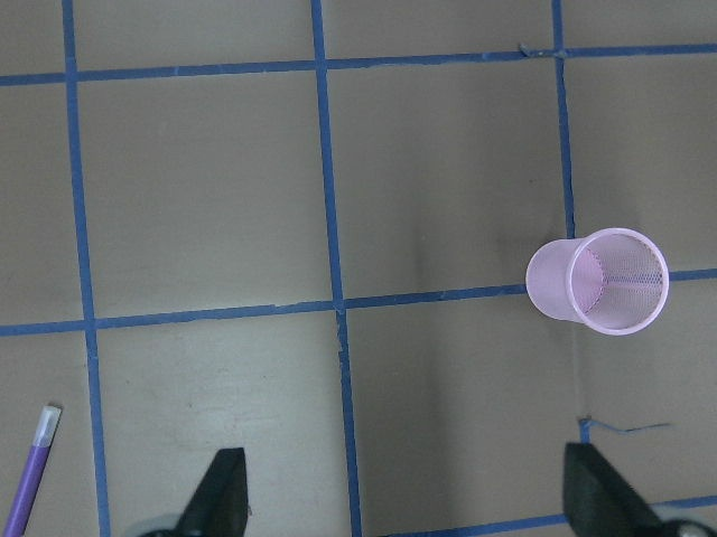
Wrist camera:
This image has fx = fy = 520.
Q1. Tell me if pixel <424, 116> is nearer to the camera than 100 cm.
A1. Yes.

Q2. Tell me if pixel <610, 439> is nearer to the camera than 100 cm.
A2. Yes.

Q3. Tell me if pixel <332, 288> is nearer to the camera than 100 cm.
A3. Yes.

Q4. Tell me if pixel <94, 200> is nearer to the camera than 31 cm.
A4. No.

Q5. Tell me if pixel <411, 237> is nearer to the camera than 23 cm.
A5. No.

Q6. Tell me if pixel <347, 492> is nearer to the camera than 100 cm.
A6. Yes.

